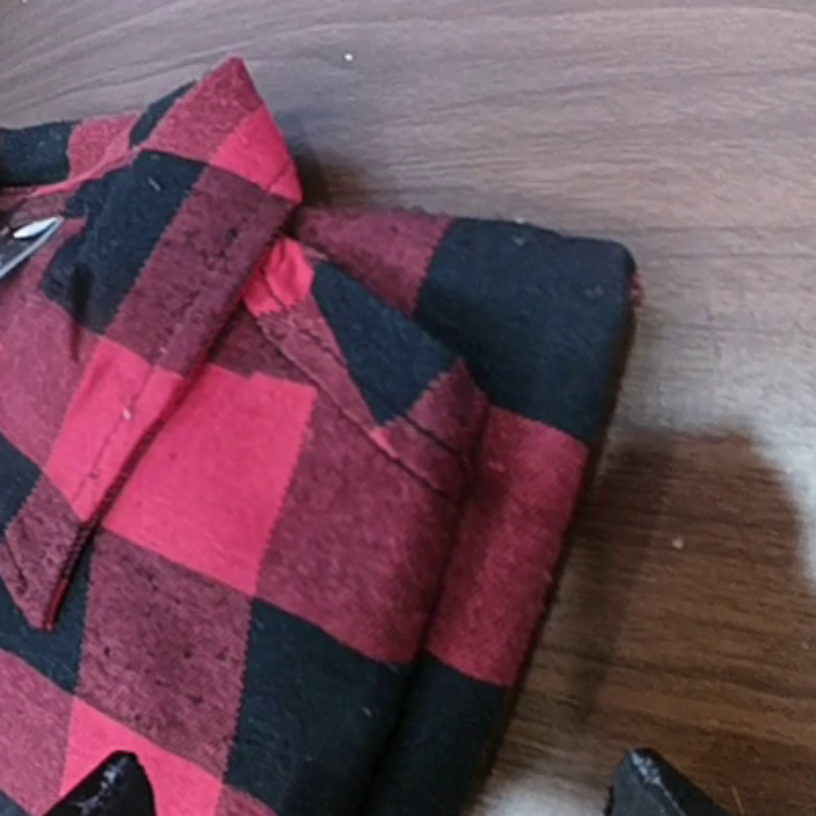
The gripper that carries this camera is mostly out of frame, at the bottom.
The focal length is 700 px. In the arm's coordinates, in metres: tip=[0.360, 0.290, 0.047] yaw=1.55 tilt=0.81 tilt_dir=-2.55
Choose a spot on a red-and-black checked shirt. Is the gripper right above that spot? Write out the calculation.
Red-and-black checked shirt: at (212, 503)
Going straight down, the gripper lands at: (424, 776)
Offset right in the image ≈ -0.033 m
Offset up in the image ≈ 0.046 m
Image right, in the arm's axes = (cos(yaw), sin(yaw)) = (cos(1.55), sin(1.55)) = (0.021, 1.000)
Image up, in the arm's axes = (-sin(yaw), cos(yaw)) = (-1.000, 0.021)
Move = offset right × image right + offset up × image up = -0.033 × (0.021, 1.000) + 0.046 × (-1.000, 0.021) = (-0.047, -0.032) m
Target = tip + move = (0.360, 0.290) + (-0.047, -0.032) = (0.313, 0.258) m
Distance to move = √((-0.047)² + (-0.032)²) = 0.057 m
Lined up (within 0.02 m)? 0.057 ≥ 0.02, so no
